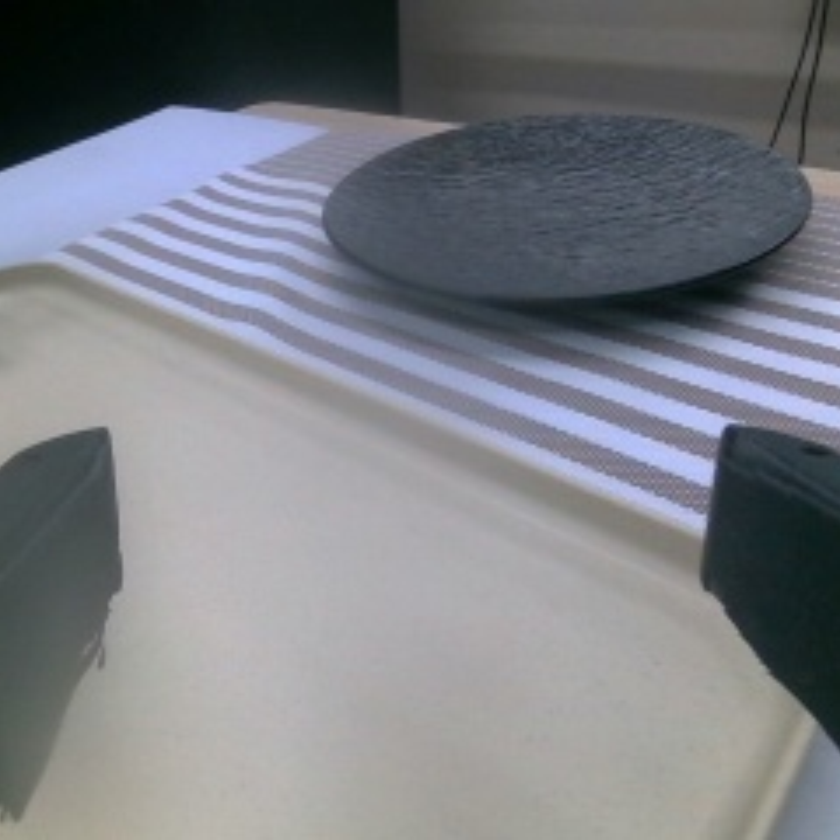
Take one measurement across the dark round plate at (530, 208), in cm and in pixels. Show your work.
Physical size ≈ 19.9 cm
Edge pixels: (327, 210), (806, 210)
Size in pixels = 806 - 327 = 479 px
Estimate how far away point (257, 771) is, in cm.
16.1
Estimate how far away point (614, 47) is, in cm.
136.4
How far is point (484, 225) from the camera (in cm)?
35.3
